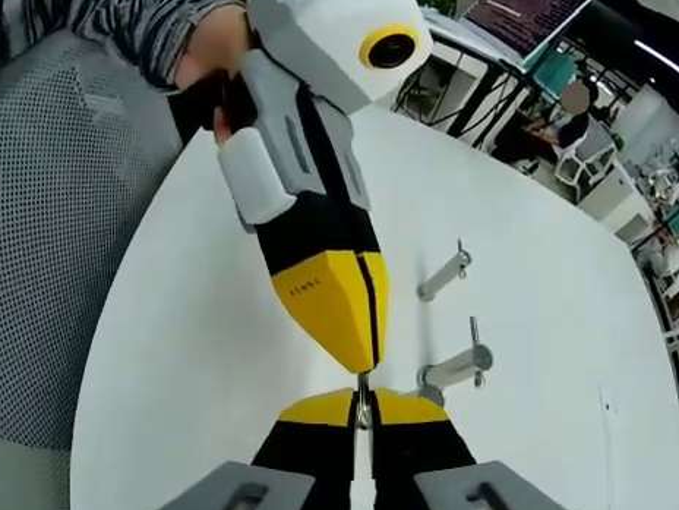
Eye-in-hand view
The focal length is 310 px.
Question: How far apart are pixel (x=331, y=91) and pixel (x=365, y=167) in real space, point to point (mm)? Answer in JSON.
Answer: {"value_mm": 226}

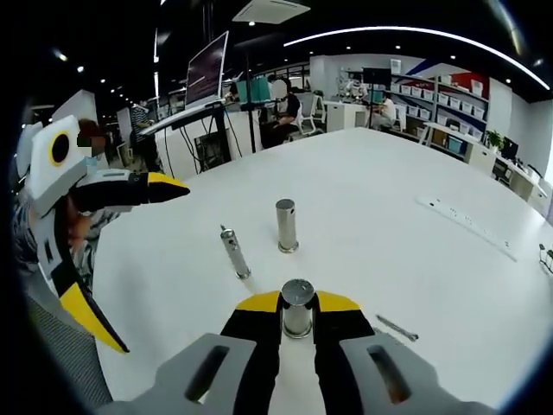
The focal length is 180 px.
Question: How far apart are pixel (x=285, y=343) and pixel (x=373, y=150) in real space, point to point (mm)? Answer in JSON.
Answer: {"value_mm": 596}

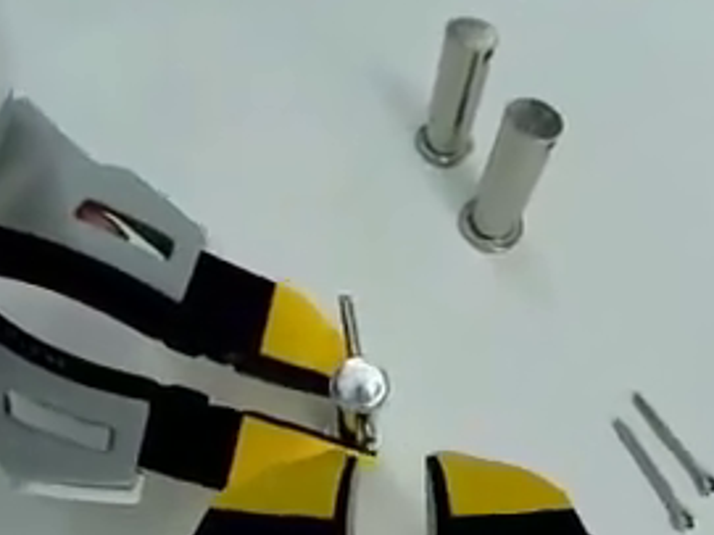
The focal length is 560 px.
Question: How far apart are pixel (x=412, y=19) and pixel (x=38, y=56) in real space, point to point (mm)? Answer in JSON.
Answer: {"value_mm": 218}

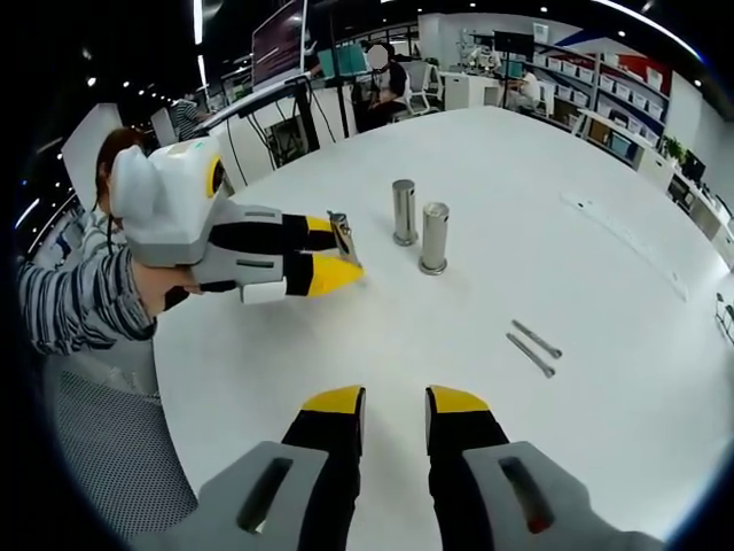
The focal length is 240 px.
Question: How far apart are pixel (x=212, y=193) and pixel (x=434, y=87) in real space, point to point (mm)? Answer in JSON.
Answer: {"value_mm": 3589}

